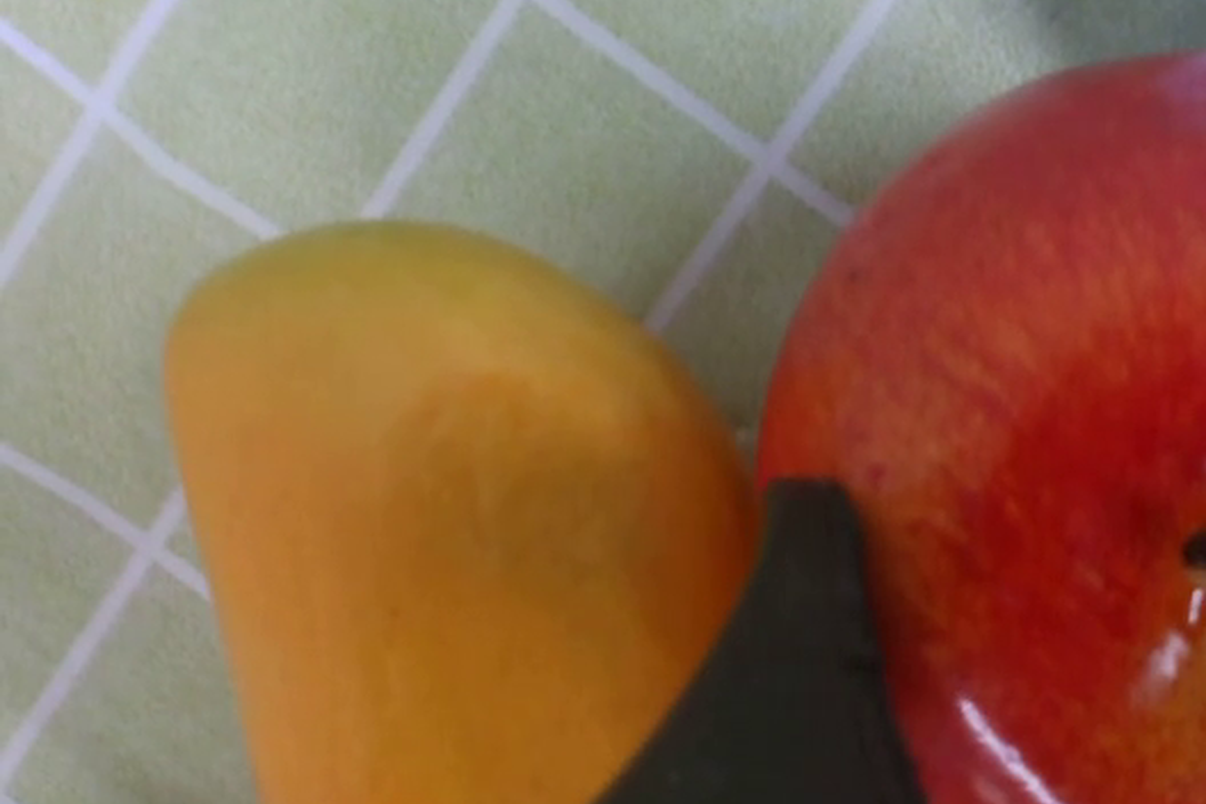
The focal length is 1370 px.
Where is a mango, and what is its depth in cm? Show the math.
Pixel: (455, 510)
Opposite edges: (210, 583), (737, 457)
Size in pixels = √((737 − 210)² + (583 − 457)²) = 542 px
Physical size ≈ 6.1 cm
Depth = focal length × physical size ÷ size in pixels = 1370 × 6.1 ÷ 542 = 15.4 cm
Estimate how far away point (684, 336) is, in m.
0.18
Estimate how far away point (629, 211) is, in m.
0.18
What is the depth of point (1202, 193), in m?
0.10
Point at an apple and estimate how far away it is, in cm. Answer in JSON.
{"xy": [1143, 462], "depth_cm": 9.7}
